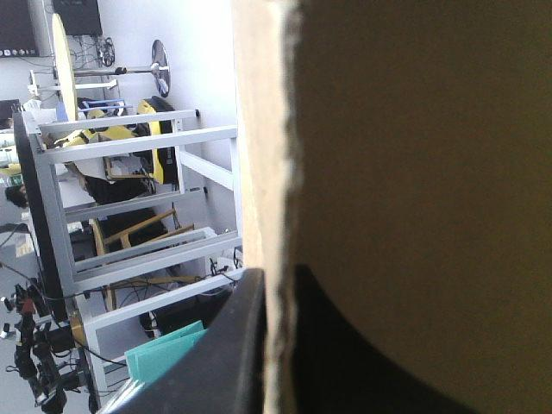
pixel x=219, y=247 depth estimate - 281 centimetres
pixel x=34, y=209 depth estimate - 185 centimetres
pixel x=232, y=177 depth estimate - 296 centimetres
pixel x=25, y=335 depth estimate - 217 centimetres
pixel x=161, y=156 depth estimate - 443 centimetres
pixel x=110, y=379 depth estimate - 246 centimetres
